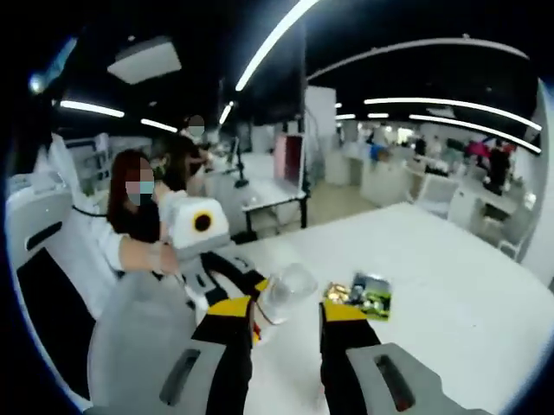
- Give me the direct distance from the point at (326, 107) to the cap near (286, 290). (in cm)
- Looks like 466.1 centimetres.
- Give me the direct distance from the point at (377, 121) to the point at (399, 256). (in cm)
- Looks like 428.9 centimetres.
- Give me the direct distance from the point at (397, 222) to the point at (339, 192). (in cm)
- Looks like 280.4 centimetres.
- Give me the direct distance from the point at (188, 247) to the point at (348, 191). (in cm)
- Looks like 359.7 centimetres.
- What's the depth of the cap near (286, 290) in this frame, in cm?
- Roughly 11.0 centimetres from the viewpoint.
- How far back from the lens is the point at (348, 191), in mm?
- It's about 3492 millimetres away.
